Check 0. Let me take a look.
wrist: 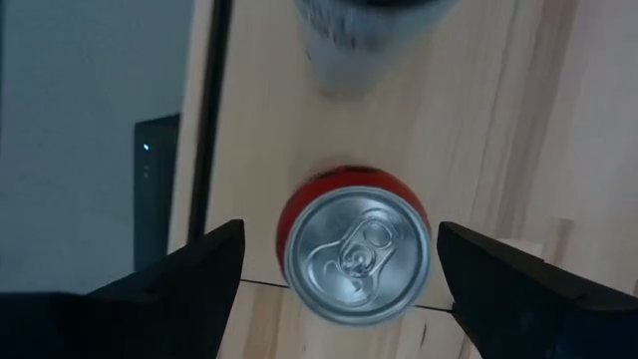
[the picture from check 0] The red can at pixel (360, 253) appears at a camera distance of 4.3 inches.
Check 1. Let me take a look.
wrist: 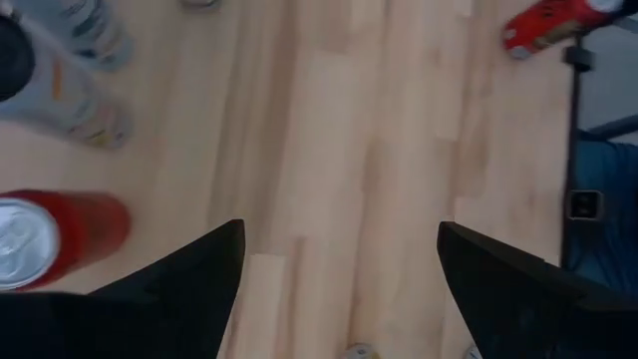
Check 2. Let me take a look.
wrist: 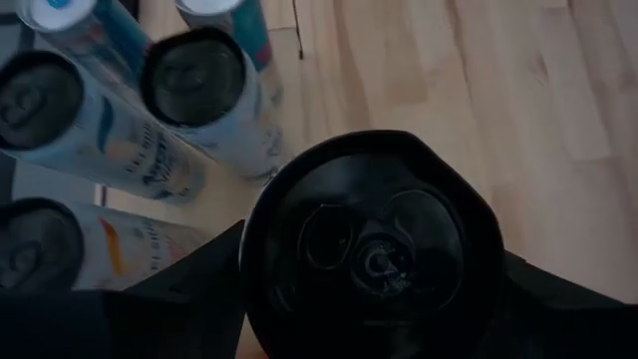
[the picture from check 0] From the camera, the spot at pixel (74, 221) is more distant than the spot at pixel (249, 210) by 33.1 inches.
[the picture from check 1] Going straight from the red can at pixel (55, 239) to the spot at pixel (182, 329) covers 7.5 inches.
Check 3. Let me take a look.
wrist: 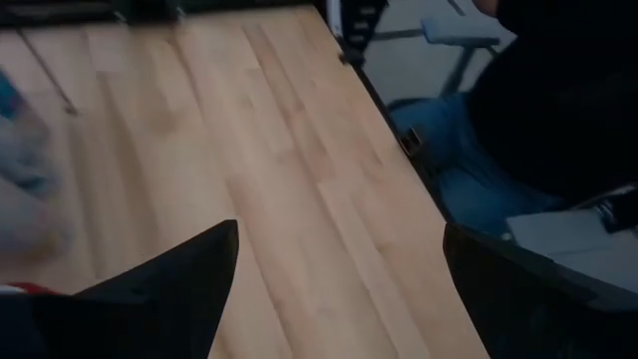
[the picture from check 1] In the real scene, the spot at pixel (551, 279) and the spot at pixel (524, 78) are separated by 21.3 inches, point to point.
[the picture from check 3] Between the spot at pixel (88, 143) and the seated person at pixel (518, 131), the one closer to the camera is the spot at pixel (88, 143).
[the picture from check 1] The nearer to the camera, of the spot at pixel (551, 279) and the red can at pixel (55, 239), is the spot at pixel (551, 279).
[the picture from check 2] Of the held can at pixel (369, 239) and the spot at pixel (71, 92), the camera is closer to the held can at pixel (369, 239).
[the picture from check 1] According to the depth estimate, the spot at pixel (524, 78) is 19.7 inches from the camera.
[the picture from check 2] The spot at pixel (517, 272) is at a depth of 2.9 inches.
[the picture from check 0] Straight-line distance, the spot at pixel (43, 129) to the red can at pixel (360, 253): 51.2 inches.
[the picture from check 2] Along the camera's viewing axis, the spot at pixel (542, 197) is 13.0 inches out.
